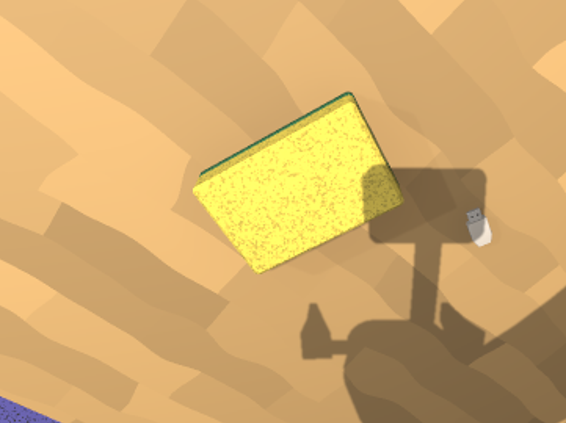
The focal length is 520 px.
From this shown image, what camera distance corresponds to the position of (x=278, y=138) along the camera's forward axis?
0.273 m

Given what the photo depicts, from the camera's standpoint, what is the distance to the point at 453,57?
0.266 metres

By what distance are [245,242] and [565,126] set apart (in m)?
0.189

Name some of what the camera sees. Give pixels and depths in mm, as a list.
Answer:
- plug [478,227]: 302 mm
- sponge [300,185]: 277 mm

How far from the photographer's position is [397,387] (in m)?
0.372

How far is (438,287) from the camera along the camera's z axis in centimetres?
32.9

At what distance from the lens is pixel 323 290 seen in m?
0.335

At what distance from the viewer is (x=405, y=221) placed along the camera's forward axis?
0.309 metres

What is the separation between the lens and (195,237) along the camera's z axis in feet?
1.058

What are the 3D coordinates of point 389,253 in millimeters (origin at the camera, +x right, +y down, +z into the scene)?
(67, 26, 320)

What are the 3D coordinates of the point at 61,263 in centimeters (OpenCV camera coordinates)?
(-13.2, 3.3, 33.6)

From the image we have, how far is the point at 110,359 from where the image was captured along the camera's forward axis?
1.214ft
